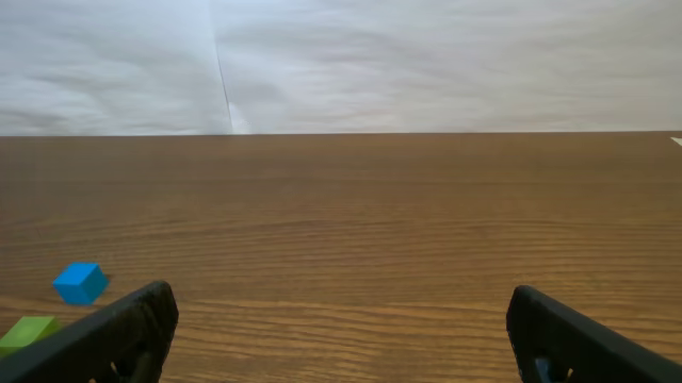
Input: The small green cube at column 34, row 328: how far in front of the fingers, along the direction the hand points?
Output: Something like 11 cm.
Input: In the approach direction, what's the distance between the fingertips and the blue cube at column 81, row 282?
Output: Roughly 16 cm.
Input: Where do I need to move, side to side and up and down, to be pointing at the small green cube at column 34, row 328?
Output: 24 cm left and 14 cm down should do it.
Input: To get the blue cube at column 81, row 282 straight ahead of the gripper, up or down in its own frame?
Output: To aim directly at the blue cube at column 81, row 282, the end effector must shift, in its own frame, down.
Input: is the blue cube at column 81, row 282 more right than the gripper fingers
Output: no
